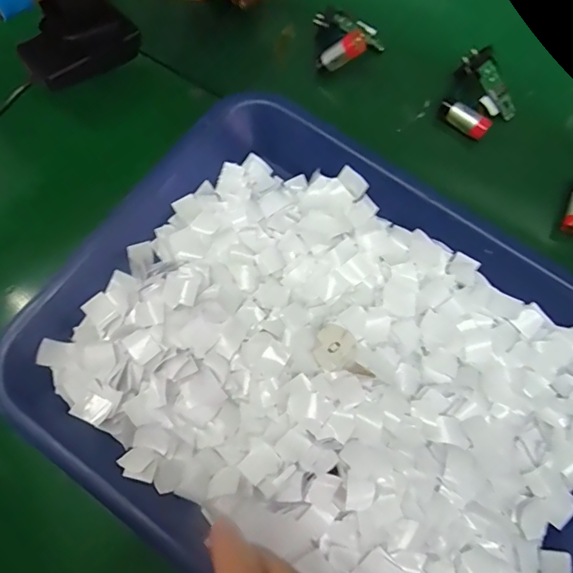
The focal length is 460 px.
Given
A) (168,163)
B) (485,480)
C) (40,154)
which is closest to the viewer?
(485,480)

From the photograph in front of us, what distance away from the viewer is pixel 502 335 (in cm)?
28.1

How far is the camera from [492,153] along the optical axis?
341 millimetres

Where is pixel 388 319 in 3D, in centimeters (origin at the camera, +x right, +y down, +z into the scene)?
(6.1, 2.0, 27.7)

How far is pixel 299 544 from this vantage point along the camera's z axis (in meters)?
0.244

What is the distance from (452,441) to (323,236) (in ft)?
0.467

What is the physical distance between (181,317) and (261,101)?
15.2cm

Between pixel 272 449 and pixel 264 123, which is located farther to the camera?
pixel 264 123

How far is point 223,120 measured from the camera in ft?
1.000

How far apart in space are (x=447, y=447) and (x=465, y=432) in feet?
0.047

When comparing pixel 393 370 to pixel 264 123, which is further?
pixel 264 123

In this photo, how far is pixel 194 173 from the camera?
0.301m

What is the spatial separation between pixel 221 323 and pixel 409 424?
0.123m

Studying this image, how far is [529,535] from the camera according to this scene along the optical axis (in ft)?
0.824

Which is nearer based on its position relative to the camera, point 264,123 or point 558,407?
point 558,407

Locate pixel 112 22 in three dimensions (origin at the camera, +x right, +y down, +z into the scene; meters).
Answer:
(-0.111, -0.168, 0.294)

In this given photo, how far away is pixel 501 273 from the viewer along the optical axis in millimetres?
283

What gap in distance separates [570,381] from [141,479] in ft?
0.829

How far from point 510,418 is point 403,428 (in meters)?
0.064

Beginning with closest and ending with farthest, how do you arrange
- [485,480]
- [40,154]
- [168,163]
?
[485,480], [168,163], [40,154]

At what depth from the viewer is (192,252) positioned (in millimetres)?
290

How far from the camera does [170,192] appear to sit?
0.294 meters

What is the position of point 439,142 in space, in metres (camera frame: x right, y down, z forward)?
(0.115, -0.108, 0.347)
